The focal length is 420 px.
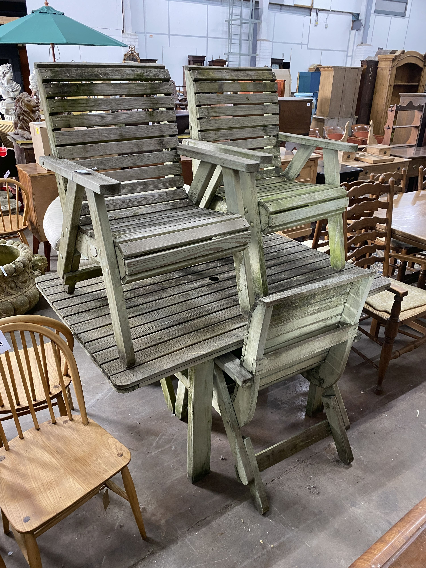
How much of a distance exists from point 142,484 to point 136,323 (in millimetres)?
710

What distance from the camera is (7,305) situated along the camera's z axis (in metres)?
2.88

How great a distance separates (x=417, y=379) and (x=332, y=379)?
1.07 metres

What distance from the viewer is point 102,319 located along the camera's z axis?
173 cm

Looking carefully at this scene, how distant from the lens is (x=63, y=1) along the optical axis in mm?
8086

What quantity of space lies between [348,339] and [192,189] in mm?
1169

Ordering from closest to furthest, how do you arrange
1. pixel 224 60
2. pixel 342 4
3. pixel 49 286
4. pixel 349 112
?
pixel 49 286
pixel 349 112
pixel 224 60
pixel 342 4

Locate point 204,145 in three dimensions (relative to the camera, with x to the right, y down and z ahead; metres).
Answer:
(-0.04, -0.74, 2.21)

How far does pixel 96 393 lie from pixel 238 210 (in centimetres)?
131

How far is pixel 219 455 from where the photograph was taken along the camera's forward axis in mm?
1950

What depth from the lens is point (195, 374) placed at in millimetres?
1551

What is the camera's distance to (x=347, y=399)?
2.30 meters

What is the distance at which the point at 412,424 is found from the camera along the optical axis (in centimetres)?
213

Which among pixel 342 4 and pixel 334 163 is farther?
pixel 342 4

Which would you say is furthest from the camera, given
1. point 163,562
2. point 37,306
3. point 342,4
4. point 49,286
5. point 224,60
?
point 342,4

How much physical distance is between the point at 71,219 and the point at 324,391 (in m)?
1.33

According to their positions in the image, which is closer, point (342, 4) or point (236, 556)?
point (236, 556)

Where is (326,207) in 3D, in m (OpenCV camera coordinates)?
(0.56, -0.38, 2.05)

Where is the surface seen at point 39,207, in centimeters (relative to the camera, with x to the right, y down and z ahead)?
(-141, -62, 337)

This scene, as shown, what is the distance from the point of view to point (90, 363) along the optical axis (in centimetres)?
259

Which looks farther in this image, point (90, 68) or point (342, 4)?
point (342, 4)

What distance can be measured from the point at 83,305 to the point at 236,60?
11030mm

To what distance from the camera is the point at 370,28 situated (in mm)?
12180
